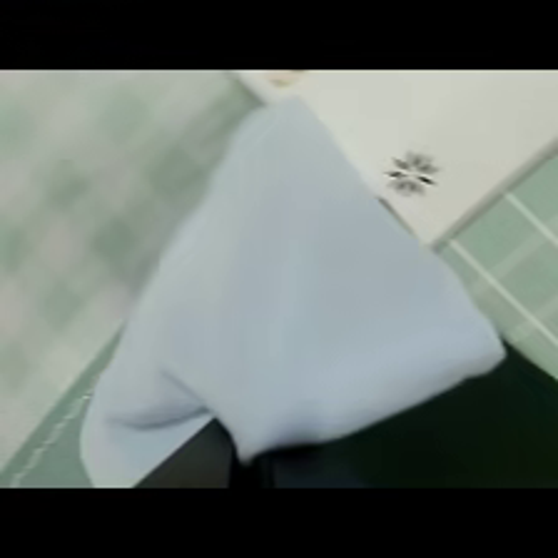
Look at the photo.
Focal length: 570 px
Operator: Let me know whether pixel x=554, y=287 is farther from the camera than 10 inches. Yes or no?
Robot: Yes.
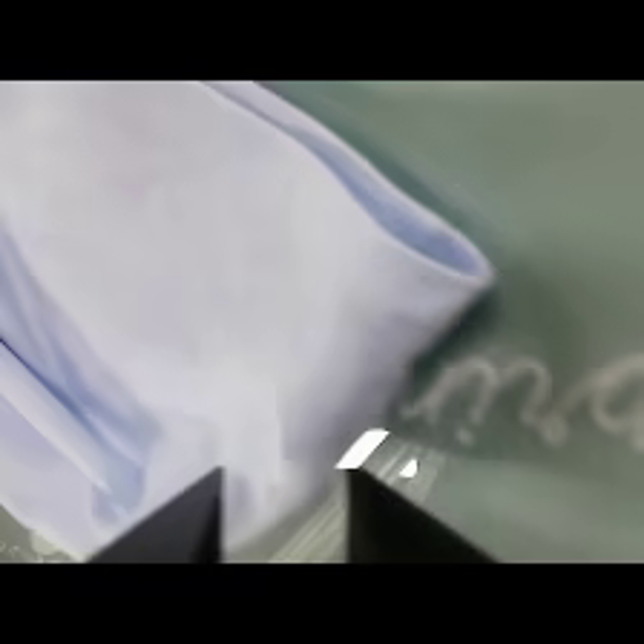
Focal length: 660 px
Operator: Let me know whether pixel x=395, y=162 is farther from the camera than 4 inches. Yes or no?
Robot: Yes.
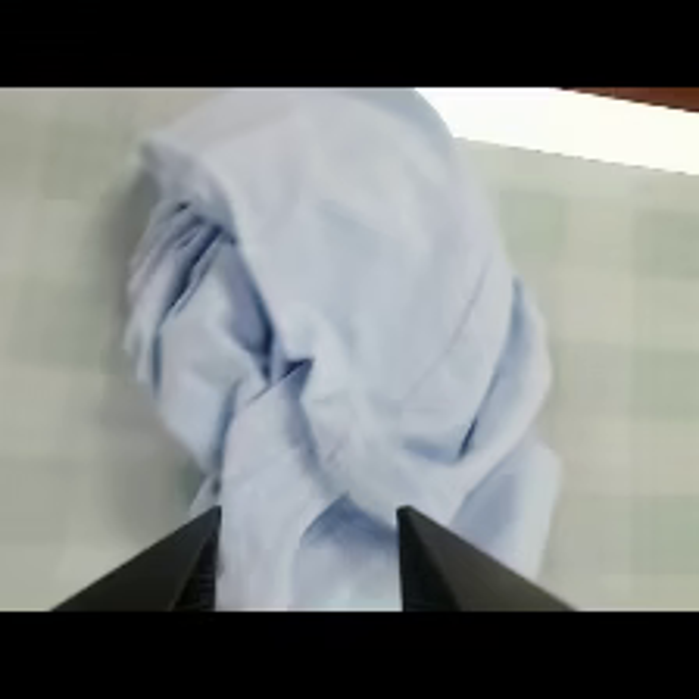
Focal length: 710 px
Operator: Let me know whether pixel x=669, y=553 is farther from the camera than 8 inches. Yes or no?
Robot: Yes.
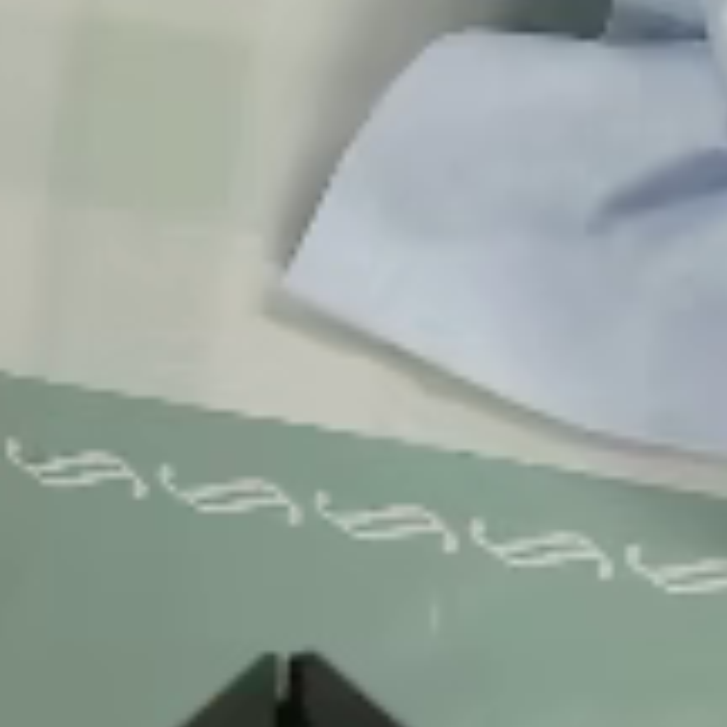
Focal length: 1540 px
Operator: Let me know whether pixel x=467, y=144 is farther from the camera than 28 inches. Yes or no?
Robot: No.
